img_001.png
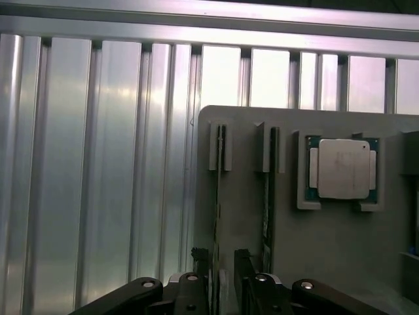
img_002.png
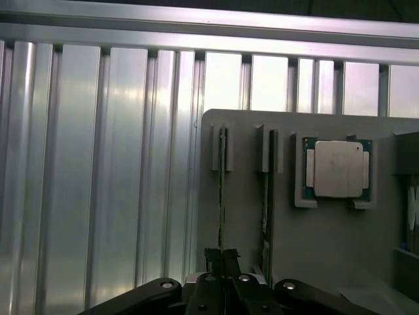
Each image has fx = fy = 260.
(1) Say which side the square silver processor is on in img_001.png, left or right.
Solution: right
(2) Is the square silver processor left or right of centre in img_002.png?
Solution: right
